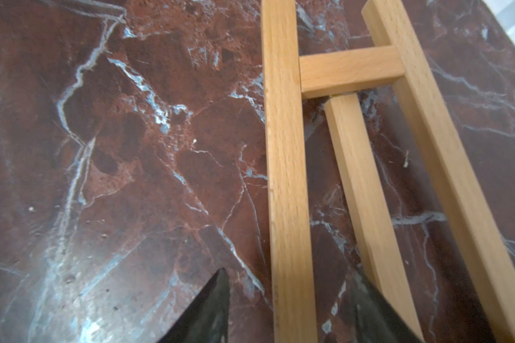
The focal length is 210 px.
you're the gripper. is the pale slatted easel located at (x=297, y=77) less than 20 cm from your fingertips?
Yes.
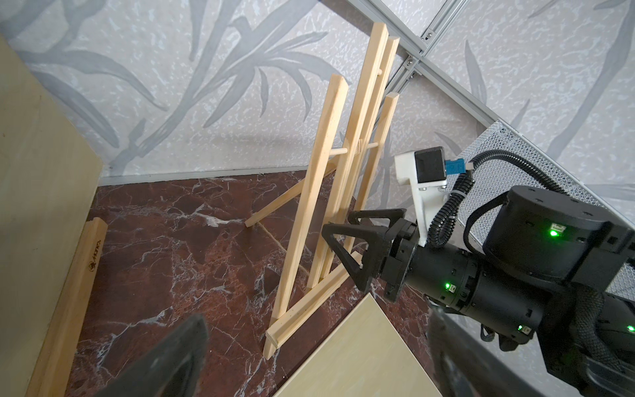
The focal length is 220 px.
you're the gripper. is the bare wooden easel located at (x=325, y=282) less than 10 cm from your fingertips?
No.
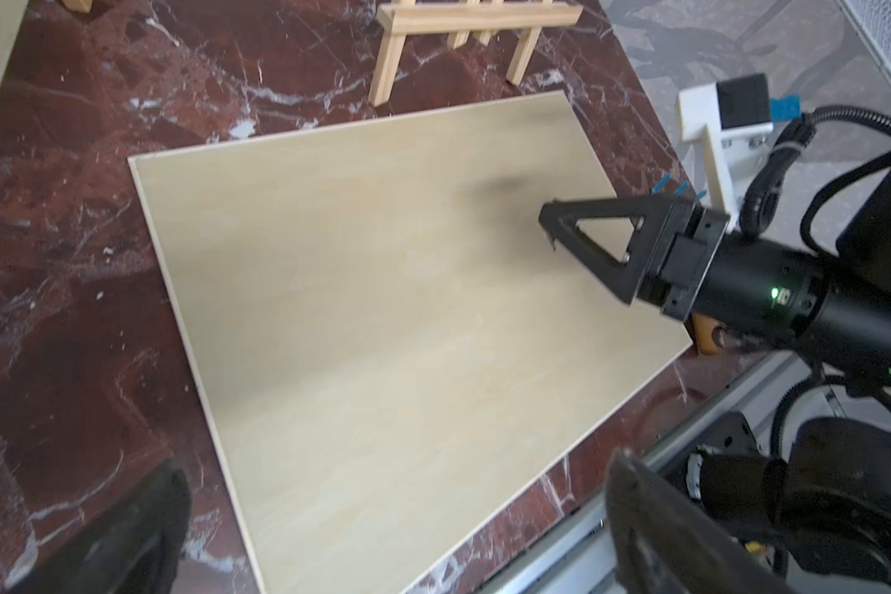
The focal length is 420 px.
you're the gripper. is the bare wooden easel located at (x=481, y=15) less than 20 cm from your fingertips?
No.
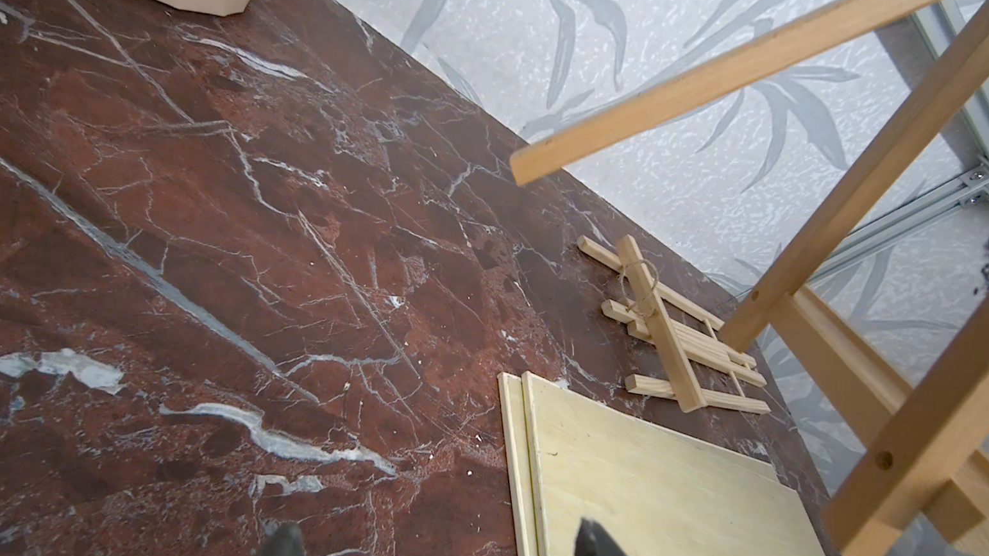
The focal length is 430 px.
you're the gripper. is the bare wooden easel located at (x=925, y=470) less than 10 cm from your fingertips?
No.
